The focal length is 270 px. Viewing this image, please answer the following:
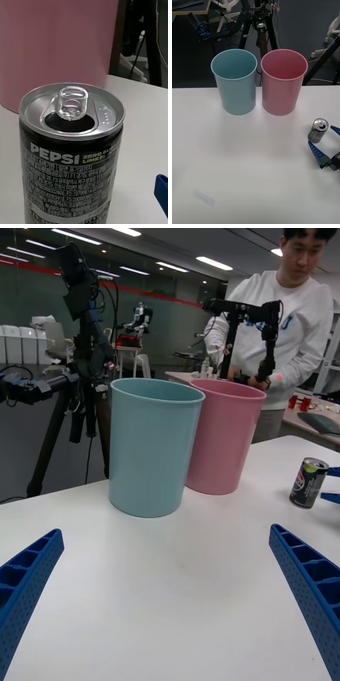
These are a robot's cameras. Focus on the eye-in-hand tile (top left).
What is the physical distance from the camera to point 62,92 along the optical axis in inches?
5.52

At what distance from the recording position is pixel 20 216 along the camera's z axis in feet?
0.633

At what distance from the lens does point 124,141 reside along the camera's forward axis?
28.4 centimetres

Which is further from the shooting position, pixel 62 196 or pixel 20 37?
pixel 20 37

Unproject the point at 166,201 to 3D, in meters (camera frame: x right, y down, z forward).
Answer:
(0.042, 0.046, 0.142)

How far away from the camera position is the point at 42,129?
0.383 feet

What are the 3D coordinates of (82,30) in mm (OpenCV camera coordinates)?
(-2, -79, 262)

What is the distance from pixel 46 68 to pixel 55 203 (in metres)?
0.169

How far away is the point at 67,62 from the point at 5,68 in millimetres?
72

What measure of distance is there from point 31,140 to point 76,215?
4.8cm

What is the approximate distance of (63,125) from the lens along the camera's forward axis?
0.122 m

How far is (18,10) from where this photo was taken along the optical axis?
0.243 m

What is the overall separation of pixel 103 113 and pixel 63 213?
0.179ft

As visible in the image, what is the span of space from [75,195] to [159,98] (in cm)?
27.1

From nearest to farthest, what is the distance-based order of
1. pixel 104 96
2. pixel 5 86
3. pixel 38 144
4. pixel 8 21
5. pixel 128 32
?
pixel 38 144 → pixel 104 96 → pixel 8 21 → pixel 5 86 → pixel 128 32

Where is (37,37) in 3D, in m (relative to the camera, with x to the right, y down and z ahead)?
(-0.045, -0.071, 0.256)

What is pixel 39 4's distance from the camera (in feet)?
0.783

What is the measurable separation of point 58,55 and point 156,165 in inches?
5.54

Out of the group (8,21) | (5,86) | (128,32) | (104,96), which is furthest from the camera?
(128,32)

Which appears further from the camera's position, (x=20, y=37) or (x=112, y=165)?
(x=20, y=37)

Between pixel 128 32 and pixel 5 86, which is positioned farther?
pixel 128 32

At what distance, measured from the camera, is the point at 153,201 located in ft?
0.718

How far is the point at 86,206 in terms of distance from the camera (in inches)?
5.32
